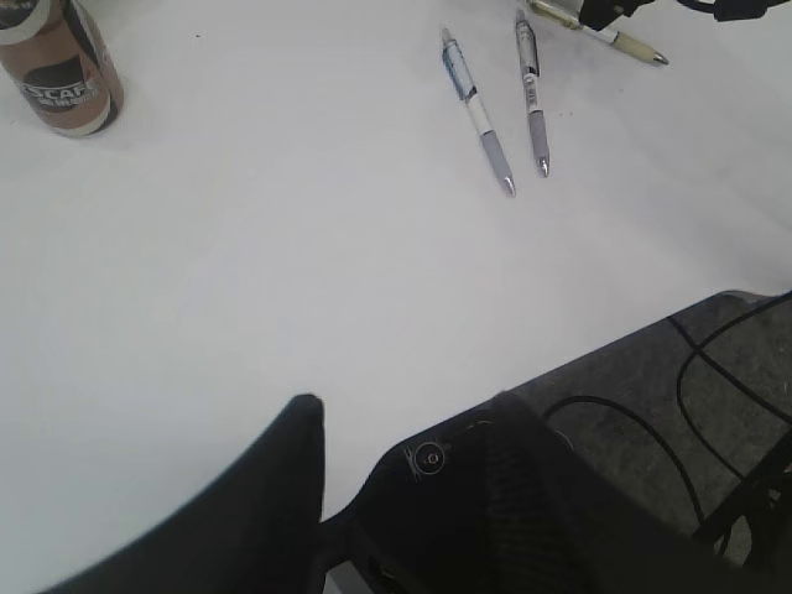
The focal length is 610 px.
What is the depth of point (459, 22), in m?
0.503
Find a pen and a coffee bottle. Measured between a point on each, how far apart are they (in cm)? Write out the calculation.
Pen: pixel (452, 55), depth: about 48.6 cm
Coffee bottle: pixel (53, 52), depth: about 33.2 cm
Gap across the image: about 23.6 cm
Depth gap = 48.6 - 33.2 = 15.4 cm
Straight-line distance = sqrt(gap across the image^2 + depth gap^2) = sqrt(23.6^2 + 15.4^2) = 28.2 cm
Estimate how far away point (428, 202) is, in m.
0.459
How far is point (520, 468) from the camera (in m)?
0.095
